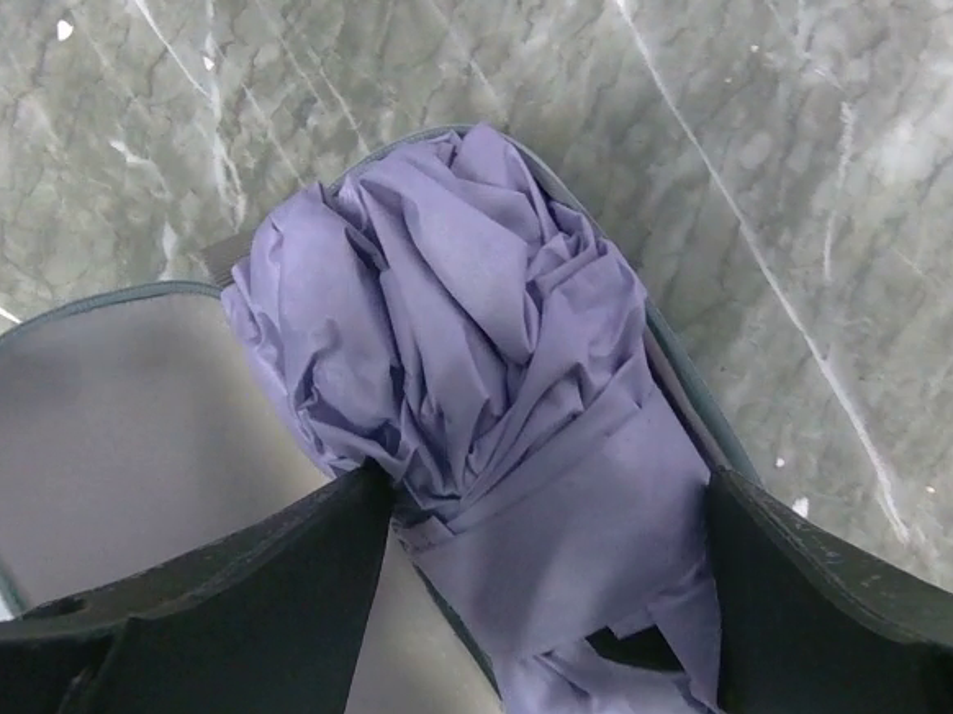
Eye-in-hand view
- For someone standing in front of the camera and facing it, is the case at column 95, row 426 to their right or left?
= right
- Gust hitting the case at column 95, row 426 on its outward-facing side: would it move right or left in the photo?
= right
